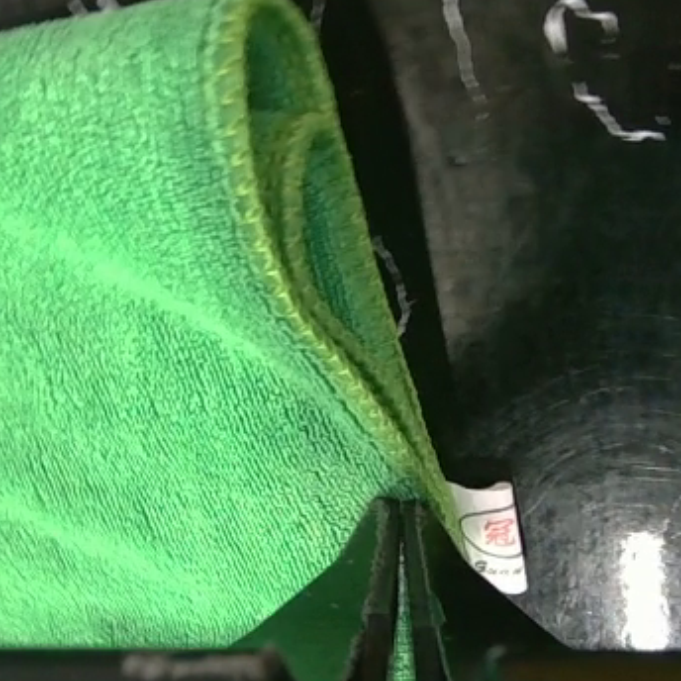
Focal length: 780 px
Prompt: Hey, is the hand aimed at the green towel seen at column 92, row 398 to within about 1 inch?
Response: no

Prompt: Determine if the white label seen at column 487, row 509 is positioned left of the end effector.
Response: no

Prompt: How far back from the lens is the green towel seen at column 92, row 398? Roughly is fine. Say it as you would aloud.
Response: six inches

